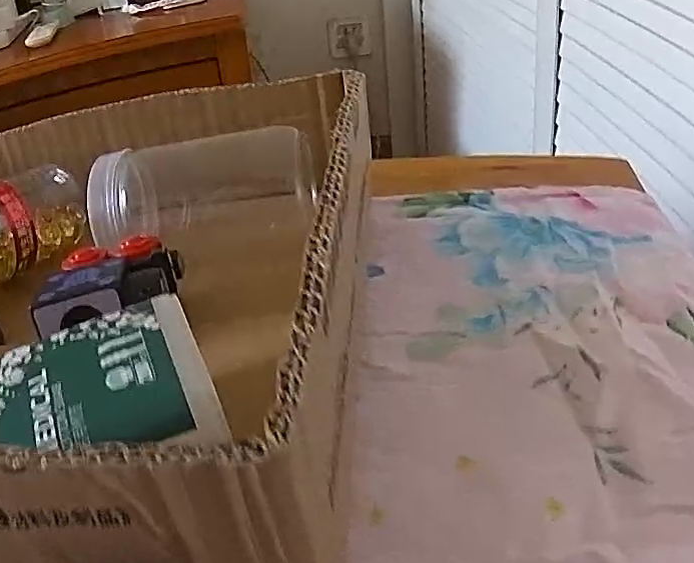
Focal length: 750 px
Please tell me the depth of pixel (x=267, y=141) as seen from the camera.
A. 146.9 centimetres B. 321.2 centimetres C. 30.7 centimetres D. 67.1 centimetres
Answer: C. 30.7 centimetres
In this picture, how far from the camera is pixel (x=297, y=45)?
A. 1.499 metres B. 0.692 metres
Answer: A. 1.499 metres
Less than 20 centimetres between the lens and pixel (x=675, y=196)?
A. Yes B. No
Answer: B. No
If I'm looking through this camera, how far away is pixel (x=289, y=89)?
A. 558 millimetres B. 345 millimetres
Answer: B. 345 millimetres
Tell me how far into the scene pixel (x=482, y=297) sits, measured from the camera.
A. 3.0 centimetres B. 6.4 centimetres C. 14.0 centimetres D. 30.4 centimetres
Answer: D. 30.4 centimetres
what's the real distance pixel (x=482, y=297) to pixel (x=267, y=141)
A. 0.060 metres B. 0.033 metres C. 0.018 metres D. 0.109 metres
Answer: D. 0.109 metres
